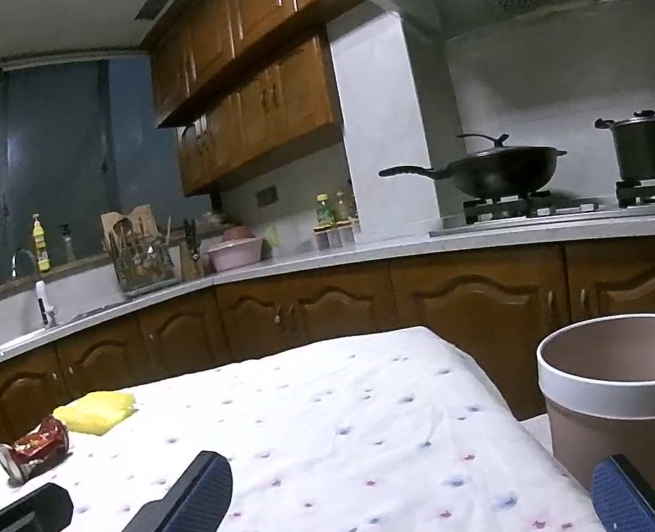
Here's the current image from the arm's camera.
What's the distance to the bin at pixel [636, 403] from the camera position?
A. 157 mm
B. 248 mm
B.
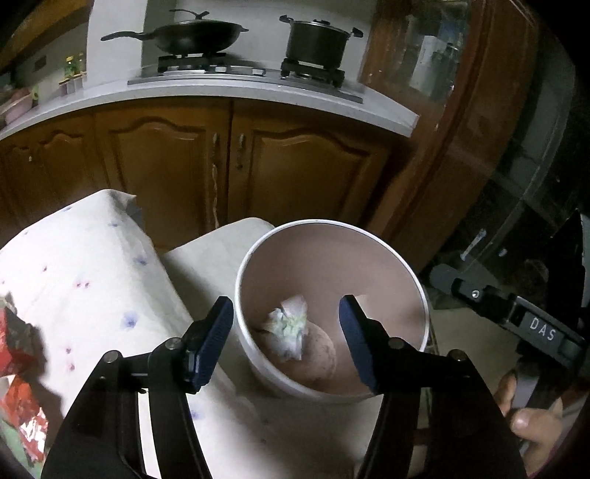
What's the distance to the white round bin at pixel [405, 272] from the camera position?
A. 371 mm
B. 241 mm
B.
